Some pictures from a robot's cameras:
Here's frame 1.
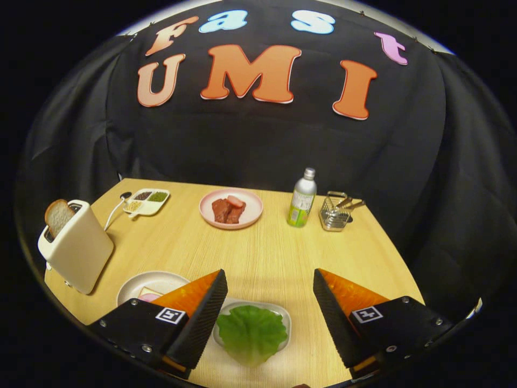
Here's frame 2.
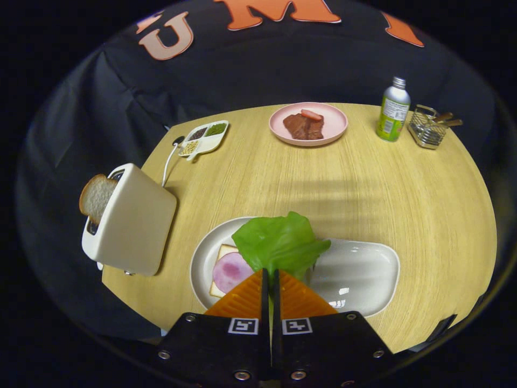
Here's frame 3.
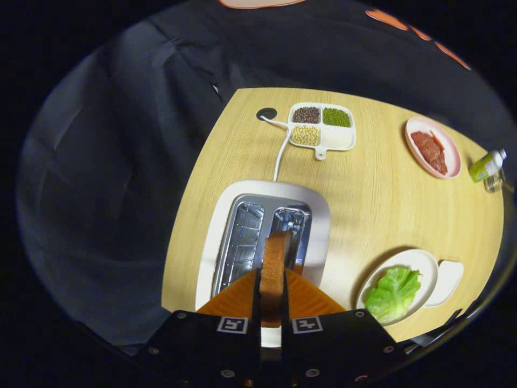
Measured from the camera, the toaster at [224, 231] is 0.186 m away.
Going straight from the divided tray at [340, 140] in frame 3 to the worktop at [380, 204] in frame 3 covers 0.178 m.
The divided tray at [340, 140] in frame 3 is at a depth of 0.338 m.
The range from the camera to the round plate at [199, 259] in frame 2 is 0.274 m.
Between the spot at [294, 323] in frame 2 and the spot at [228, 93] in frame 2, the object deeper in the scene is the spot at [228, 93] in frame 2.
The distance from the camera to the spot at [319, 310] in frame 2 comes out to 0.074 m.
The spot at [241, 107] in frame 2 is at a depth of 0.686 m.
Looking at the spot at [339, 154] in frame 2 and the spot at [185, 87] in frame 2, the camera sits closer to the spot at [339, 154] in frame 2.
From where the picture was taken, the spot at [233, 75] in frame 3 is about 0.601 m away.
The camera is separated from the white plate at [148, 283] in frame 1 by 0.267 m.
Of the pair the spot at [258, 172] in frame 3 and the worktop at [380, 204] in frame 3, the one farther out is the spot at [258, 172] in frame 3.
